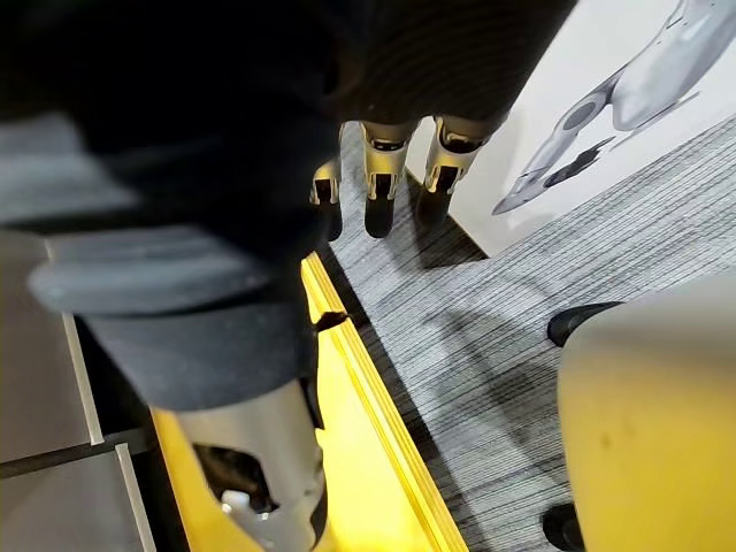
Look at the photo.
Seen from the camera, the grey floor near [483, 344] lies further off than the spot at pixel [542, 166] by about 9 inches.
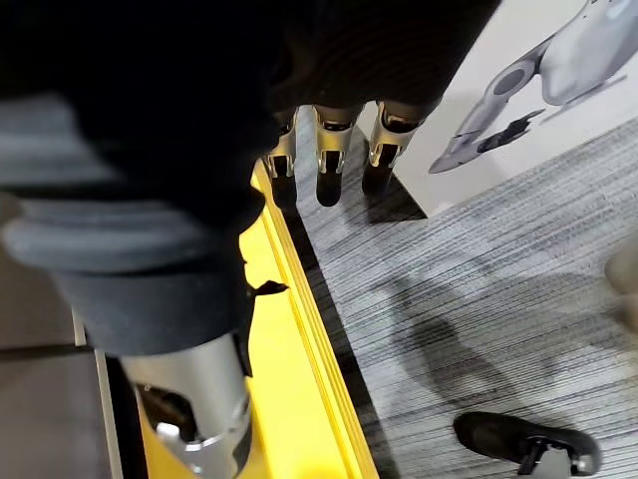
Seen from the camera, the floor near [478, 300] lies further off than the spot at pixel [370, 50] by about 16 inches.
